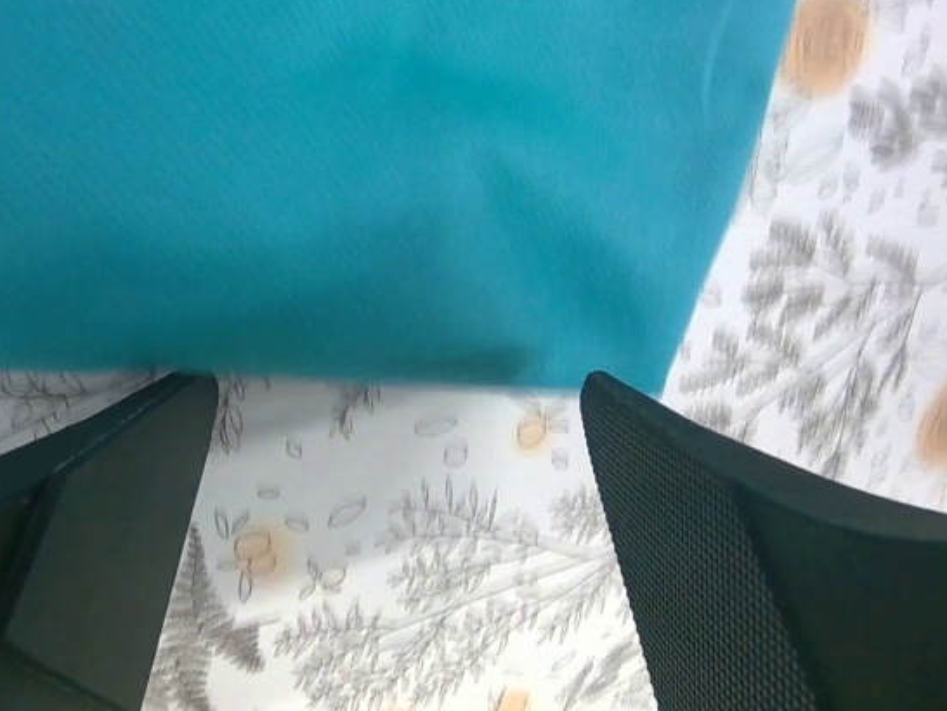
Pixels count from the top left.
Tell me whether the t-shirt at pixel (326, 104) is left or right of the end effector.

left

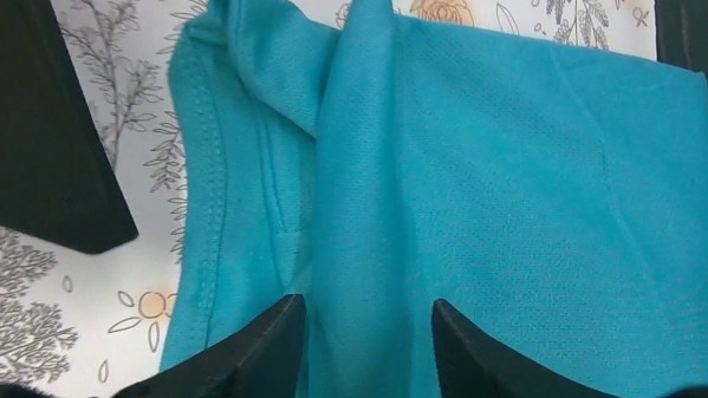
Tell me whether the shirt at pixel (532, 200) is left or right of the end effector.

right

